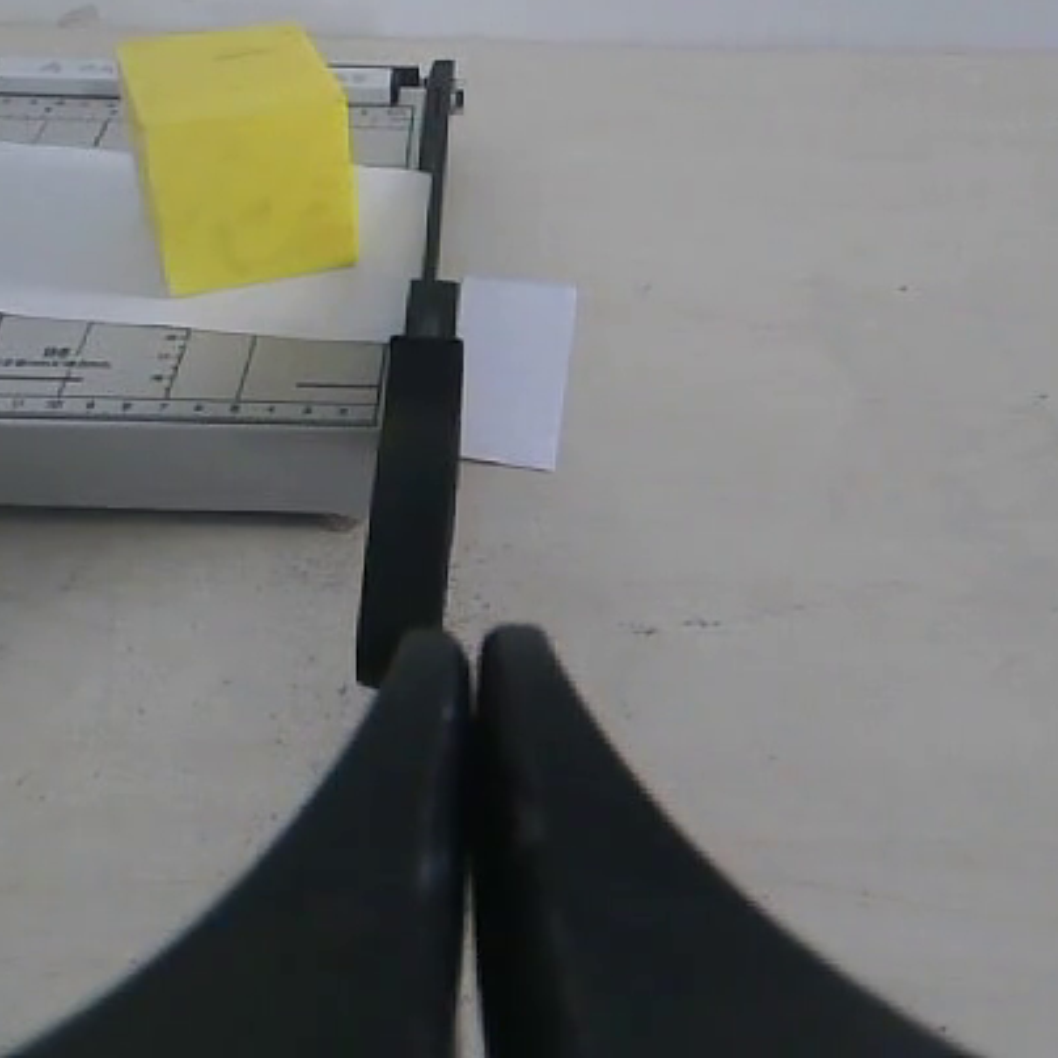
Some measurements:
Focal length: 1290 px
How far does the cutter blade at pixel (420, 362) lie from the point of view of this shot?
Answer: 32.7 cm.
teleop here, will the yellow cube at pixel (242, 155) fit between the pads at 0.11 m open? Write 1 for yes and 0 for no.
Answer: 1
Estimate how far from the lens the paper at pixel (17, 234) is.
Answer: 43.3 cm.
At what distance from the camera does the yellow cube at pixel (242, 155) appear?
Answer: 38.4 cm.
